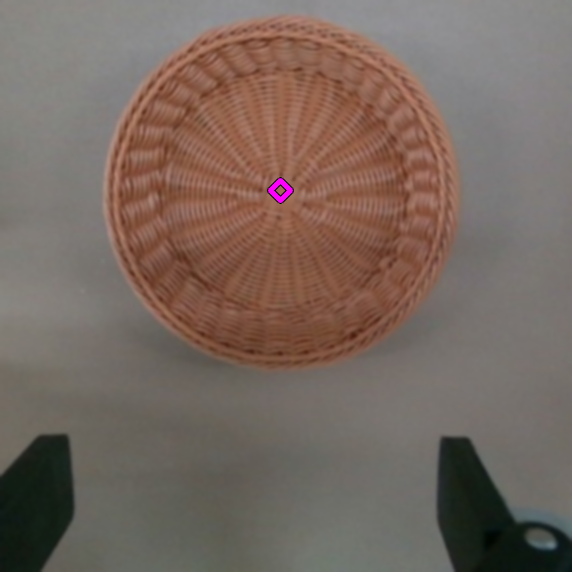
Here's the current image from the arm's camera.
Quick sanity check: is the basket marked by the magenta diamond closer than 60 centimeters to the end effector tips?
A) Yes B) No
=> A
